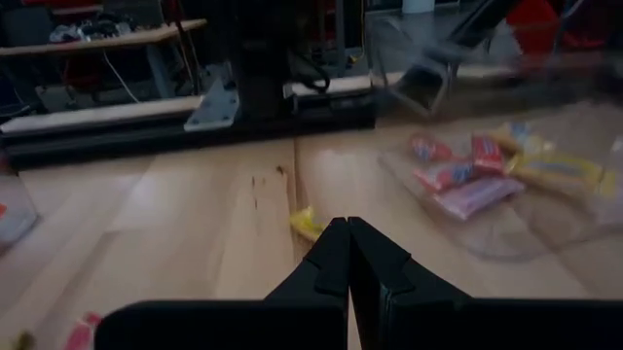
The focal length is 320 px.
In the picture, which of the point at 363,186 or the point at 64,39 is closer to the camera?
the point at 363,186

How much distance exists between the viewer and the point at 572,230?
0.589ft

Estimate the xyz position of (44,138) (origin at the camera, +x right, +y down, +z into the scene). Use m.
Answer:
(-0.294, -0.043, 0.340)

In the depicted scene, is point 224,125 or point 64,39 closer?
point 224,125

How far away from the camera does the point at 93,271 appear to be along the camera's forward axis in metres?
0.192

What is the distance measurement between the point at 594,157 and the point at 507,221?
11.3 centimetres

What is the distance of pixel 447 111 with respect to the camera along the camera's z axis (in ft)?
1.051

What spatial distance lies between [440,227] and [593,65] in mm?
287

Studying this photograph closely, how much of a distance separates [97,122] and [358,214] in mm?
330

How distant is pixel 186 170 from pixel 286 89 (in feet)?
0.406

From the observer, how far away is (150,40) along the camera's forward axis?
1.839m

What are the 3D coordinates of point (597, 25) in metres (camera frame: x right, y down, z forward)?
(0.290, -0.155, 0.319)

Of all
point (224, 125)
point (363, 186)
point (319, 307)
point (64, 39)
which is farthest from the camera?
point (64, 39)

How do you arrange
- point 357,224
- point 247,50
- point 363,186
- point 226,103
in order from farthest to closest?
point 226,103, point 247,50, point 363,186, point 357,224

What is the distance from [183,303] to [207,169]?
0.866ft

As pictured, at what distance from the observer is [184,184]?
0.269 metres

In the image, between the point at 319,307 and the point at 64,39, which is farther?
the point at 64,39

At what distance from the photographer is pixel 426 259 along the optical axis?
0.175 meters

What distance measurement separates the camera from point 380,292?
0.216 ft

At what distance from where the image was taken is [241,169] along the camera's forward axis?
28.0 cm

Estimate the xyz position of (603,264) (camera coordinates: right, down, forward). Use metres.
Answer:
(0.149, 0.045, 0.160)

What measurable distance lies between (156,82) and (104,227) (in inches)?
94.79

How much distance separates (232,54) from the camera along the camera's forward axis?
0.911 ft
